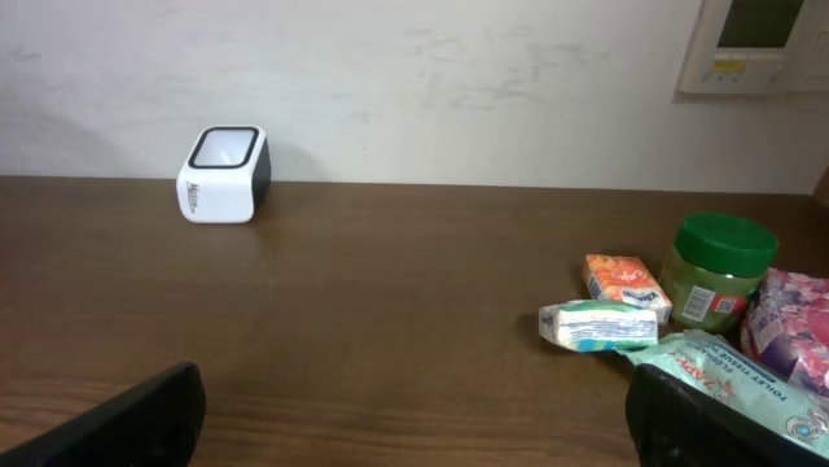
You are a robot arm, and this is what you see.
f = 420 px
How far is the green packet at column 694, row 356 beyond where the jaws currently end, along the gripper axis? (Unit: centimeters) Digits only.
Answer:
15.2
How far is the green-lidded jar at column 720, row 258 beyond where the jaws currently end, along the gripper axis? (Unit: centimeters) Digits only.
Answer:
21.1
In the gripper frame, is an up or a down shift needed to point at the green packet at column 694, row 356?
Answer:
down
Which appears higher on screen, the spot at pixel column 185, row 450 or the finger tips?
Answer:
the finger tips
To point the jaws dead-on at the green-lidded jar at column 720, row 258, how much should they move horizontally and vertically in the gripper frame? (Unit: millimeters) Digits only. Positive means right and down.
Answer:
(+236, +80)
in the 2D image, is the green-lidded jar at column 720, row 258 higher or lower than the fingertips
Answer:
higher
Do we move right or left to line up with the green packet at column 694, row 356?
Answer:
right
